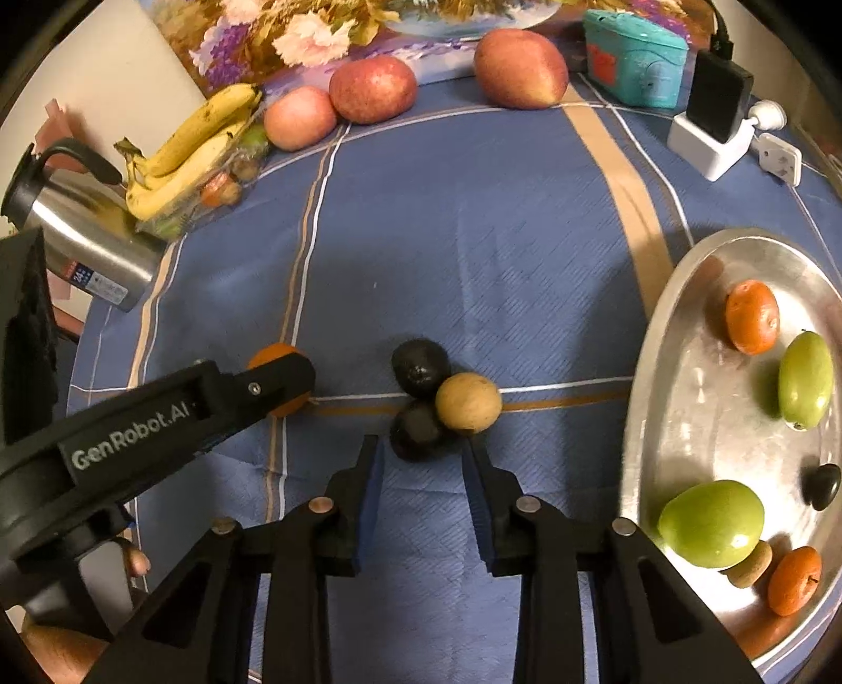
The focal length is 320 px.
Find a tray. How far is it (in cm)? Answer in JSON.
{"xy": [653, 337], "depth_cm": 9.7}
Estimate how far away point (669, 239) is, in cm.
12.9
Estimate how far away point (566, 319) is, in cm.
13.9
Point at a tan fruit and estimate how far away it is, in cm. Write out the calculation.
Location: (468, 402)
Edges: (441, 421), (494, 384)
Size in the image = sqrt((494 - 441)**2 + (421 - 384)**2) = 65 px
Actual size ~ 2.6 cm
Depth = focal length * actual size / size in the image = 320 * 2.6 / 65 = 12.8 cm
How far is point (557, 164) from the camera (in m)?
0.16
